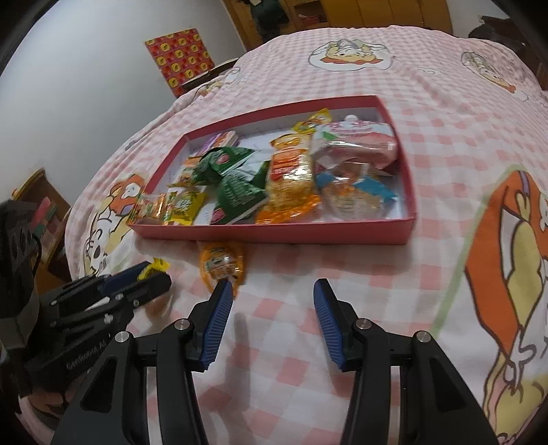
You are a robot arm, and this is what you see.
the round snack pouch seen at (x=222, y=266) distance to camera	0.152 m
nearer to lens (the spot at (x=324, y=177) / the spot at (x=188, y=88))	The spot at (x=324, y=177)
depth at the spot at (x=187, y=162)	0.239 m
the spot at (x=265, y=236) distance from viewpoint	0.146 m
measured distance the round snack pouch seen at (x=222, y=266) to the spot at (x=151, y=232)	0.104 m
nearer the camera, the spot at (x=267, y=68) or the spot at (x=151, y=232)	The spot at (x=151, y=232)
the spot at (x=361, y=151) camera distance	0.141 m
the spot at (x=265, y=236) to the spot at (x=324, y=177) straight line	0.059 m
